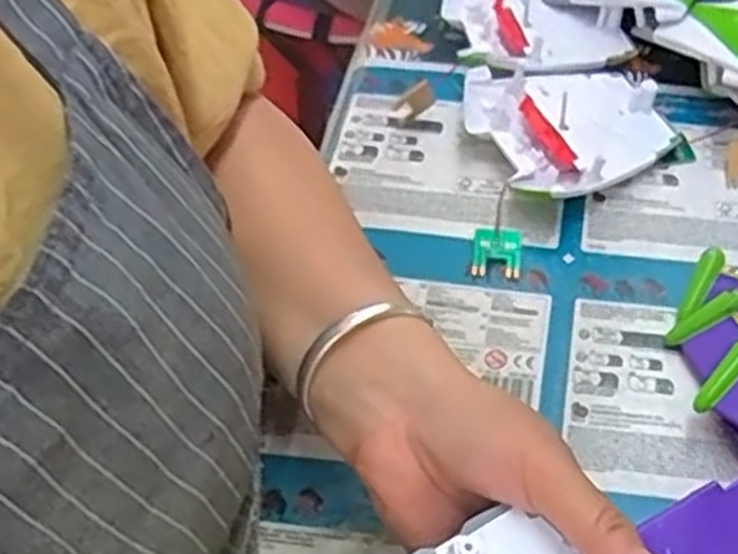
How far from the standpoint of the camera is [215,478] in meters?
0.293

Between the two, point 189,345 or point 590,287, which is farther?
point 590,287

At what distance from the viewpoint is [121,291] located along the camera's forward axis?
0.844 feet

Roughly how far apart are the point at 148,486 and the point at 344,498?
5.23 inches

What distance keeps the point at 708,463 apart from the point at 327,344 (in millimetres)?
179

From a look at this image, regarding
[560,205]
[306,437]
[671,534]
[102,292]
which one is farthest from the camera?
[560,205]

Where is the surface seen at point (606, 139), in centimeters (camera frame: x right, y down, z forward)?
(13.3, -7.7, 48.9)

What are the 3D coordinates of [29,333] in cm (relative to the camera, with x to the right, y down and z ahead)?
(-8.1, 1.5, 23.3)

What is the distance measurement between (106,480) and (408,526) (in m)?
0.103

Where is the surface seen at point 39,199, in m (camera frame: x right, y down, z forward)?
(-0.084, -0.019, 0.256)

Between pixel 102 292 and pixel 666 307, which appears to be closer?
pixel 102 292

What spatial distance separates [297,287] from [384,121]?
21.3cm

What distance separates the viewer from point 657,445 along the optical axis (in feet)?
1.252

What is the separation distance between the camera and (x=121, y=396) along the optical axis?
258mm

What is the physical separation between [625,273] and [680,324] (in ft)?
0.143

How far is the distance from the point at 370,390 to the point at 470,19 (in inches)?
12.69

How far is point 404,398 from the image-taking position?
0.313 metres

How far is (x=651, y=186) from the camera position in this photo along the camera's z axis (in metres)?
0.487

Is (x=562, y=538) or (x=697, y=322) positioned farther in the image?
(x=697, y=322)

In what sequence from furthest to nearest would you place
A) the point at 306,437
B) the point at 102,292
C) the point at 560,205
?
1. the point at 560,205
2. the point at 306,437
3. the point at 102,292

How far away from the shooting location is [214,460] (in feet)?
0.959

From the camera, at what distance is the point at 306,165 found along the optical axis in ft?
1.360

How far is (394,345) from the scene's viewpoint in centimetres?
32.9
